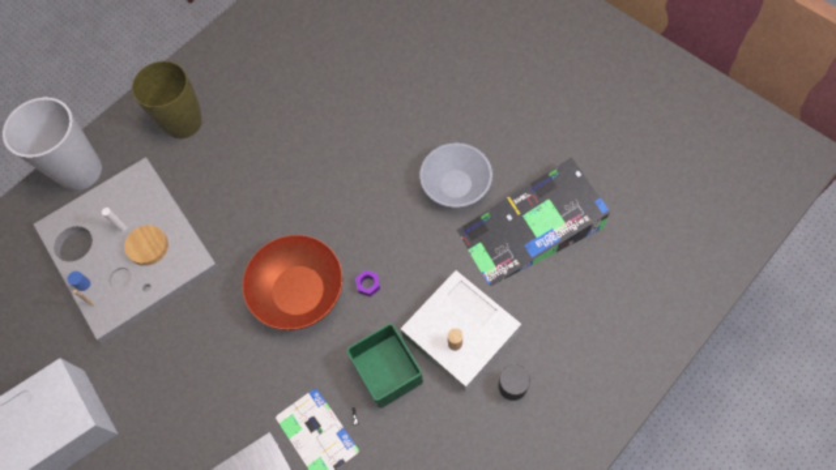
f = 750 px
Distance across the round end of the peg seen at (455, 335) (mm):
16
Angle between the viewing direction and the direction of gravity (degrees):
24
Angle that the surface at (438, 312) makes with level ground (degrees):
0
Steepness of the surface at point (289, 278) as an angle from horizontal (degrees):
0
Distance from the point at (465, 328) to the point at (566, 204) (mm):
190
